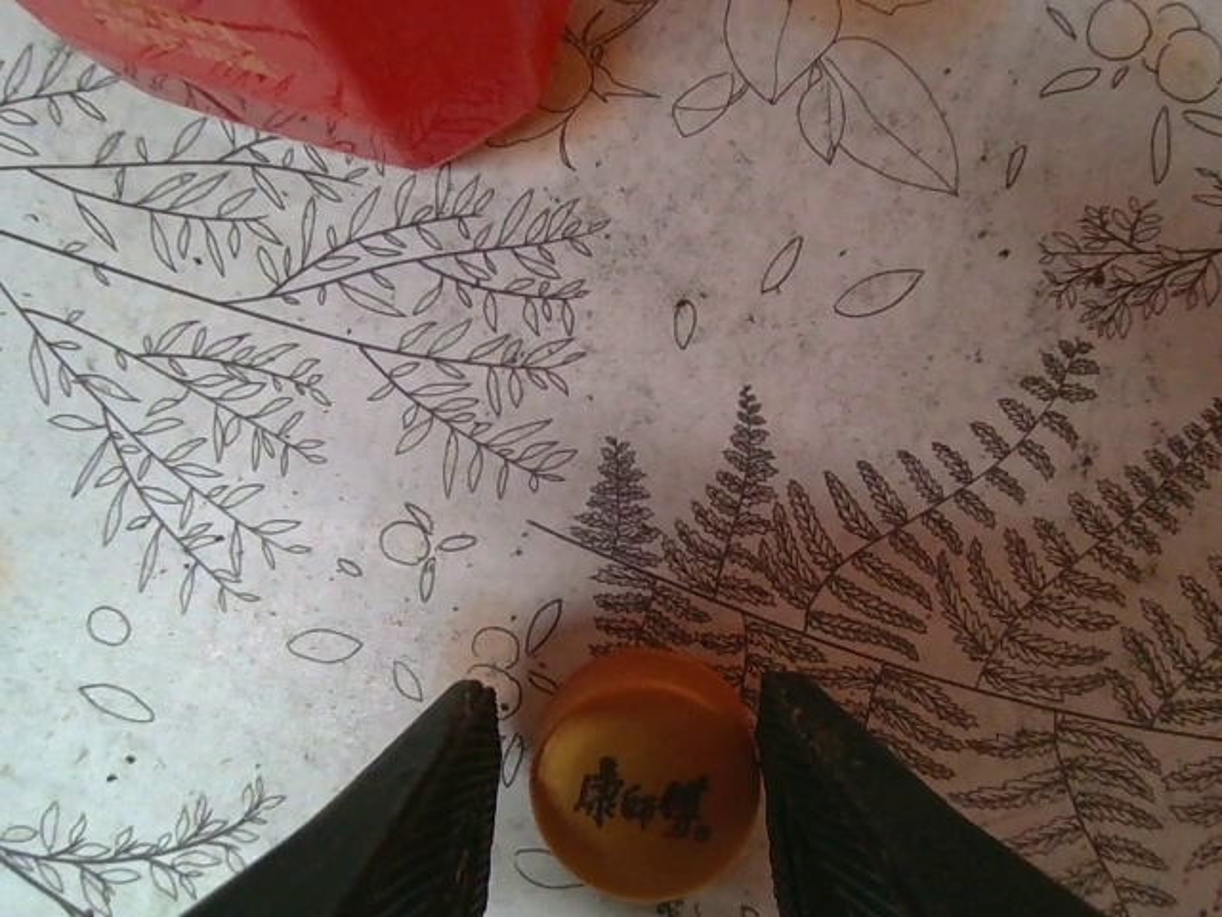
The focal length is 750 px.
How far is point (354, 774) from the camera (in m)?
0.10
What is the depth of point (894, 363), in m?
0.10
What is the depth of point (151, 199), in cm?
10.3
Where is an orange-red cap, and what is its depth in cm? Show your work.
Location: (646, 774)
Edges: (529, 775), (758, 775)
Apparent span = 758 - 529 = 229 px
Physical span ≈ 2.9 cm
Depth = focal length · physical span / apparent span = 750 · 2.9 / 229 = 9.5 cm
